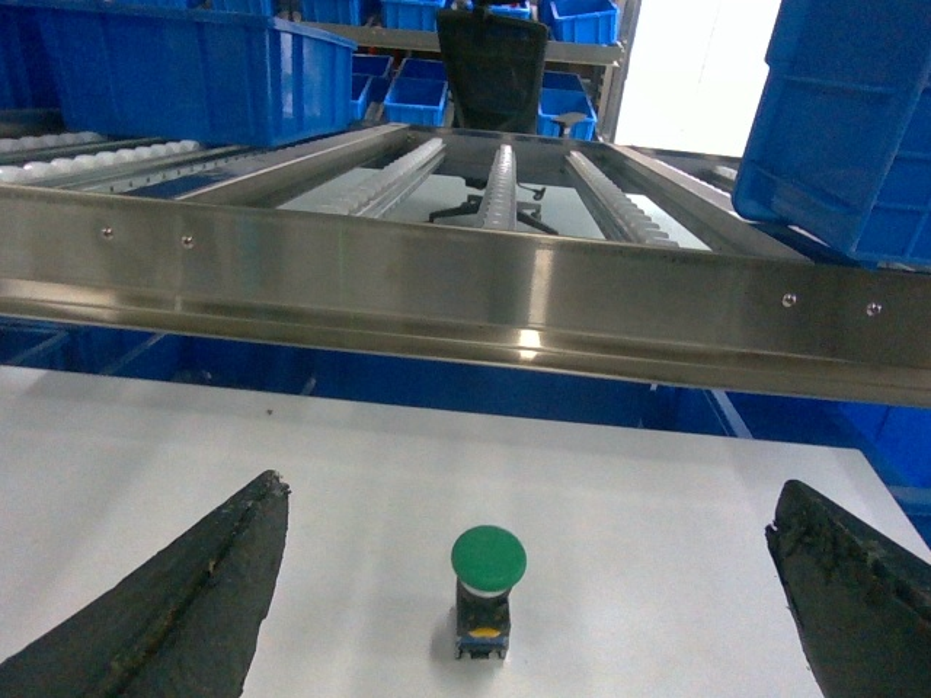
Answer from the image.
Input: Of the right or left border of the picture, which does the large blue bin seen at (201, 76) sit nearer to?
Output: Left
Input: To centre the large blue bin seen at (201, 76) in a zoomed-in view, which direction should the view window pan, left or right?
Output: Left
